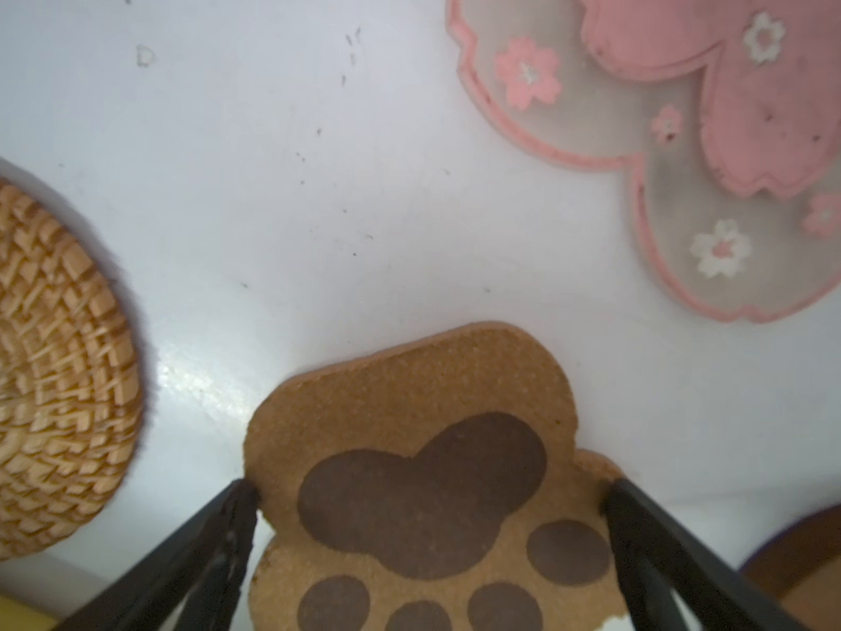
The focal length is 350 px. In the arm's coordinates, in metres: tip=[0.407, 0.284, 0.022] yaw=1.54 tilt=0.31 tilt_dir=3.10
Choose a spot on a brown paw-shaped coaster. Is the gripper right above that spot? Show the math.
Brown paw-shaped coaster: at (416, 393)
Going straight down, the gripper lands at: (422, 499)
Error right in the image ≈ -0.002 m
Error up in the image ≈ 0.028 m
Image right, in the arm's axes = (cos(yaw), sin(yaw)) = (cos(1.54), sin(1.54)) = (0.031, 1.000)
Image up, in the arm's axes = (-sin(yaw), cos(yaw)) = (-1.000, 0.031)
Move = error right · image right + error up · image up = -0.002 · (0.031, 1.000) + 0.028 · (-1.000, 0.031) = (-0.028, -0.001) m
Target = tip + move = (0.407, 0.284) + (-0.028, -0.001) = (0.379, 0.283) m
Length of the move = √((-0.028)² + (-0.001)²) = 0.028 m
Lined up (within 0.02 m)? 0.028 ≥ 0.02, so no
